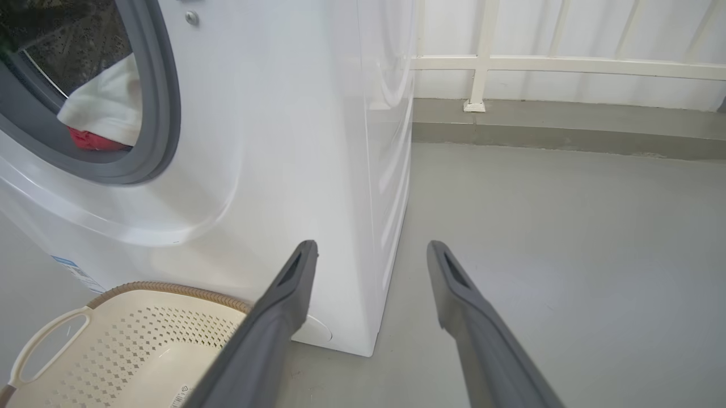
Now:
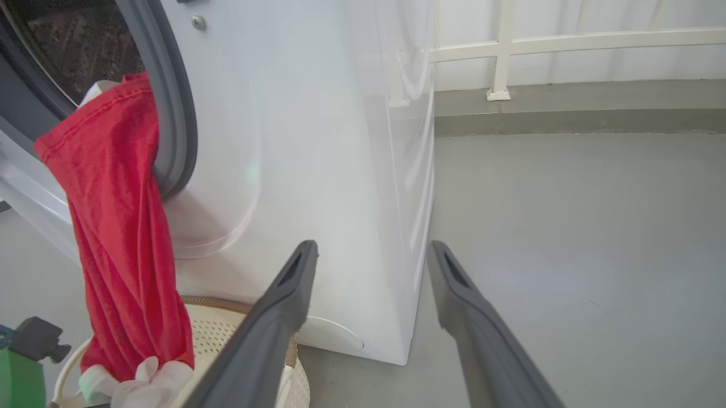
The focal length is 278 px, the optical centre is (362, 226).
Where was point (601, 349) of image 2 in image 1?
[547, 347]
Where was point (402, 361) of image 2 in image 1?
[368, 353]
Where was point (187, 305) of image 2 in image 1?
[156, 291]
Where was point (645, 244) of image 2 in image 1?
[593, 255]
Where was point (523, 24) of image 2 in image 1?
[502, 41]
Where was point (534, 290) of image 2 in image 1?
[492, 292]
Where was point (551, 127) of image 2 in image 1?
[520, 141]
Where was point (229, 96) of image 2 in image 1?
[217, 90]
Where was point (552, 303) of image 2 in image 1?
[508, 304]
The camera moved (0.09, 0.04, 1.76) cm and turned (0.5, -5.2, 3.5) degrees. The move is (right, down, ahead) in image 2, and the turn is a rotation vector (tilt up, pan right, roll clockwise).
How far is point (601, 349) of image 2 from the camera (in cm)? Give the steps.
Match in image 1: (547, 347)
Lens distortion: too large to triangulate
Depth: about 38.9 cm
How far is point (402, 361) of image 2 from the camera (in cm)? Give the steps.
Match in image 1: (368, 353)
Lens distortion: small
Corrected for the turn = (368, 353) rotated by (-0.5, 5.2, -3.5) degrees = (401, 356)
Parallax in y = 356 - 361 = -5 px, too small to triangulate
Depth: about 42.0 cm
